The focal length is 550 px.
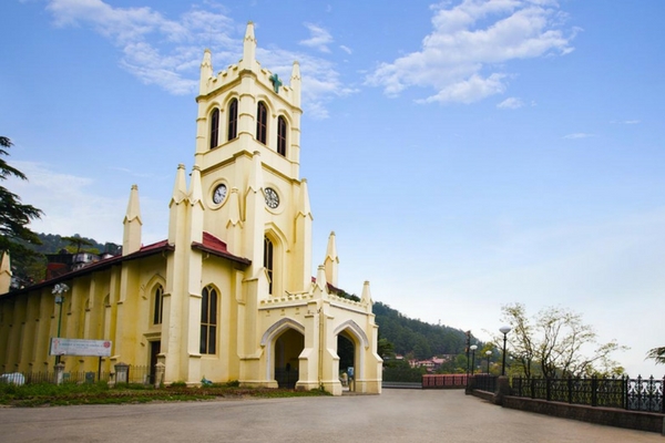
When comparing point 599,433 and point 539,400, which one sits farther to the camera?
point 539,400

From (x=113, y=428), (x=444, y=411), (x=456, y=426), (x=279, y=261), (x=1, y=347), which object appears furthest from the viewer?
(x=1, y=347)

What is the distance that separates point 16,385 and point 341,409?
34.9ft

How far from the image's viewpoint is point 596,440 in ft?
34.4

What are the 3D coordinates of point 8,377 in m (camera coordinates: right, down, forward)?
(-13.85, 6.65, 23.58)

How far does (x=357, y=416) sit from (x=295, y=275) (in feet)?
70.1

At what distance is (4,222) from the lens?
32594 millimetres

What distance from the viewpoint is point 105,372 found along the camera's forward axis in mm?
28109

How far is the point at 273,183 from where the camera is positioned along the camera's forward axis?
35812 mm

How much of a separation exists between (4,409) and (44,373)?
1919 centimetres

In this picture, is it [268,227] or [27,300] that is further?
[27,300]

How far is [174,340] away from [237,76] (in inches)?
708

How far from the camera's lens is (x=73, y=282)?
112 feet

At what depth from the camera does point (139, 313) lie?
2956 cm

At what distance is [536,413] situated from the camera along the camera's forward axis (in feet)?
55.8

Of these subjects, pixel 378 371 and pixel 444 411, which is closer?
pixel 444 411

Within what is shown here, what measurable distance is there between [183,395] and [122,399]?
287cm

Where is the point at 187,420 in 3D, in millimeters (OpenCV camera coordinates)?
(-3089, 4249, 11789)

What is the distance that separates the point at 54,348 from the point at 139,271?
802cm

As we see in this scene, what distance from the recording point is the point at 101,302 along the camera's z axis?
31922 mm

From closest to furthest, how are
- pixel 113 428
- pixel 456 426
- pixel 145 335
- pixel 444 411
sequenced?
pixel 113 428, pixel 456 426, pixel 444 411, pixel 145 335

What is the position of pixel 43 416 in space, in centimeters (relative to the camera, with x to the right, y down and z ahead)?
(-612, 415, 1170)

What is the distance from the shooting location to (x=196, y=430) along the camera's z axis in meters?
10.1
